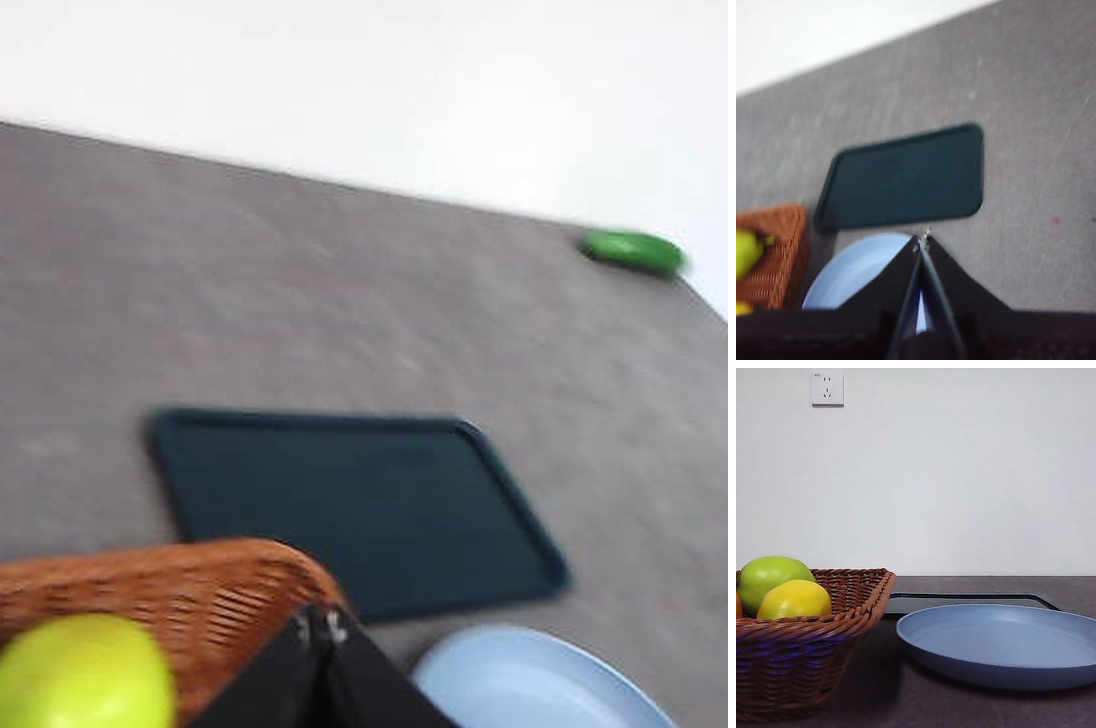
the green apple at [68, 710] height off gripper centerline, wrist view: 11.9 centimetres down
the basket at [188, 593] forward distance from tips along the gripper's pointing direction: 24.6 centimetres
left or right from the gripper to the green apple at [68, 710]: left
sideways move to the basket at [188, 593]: 6.0 centimetres to the left
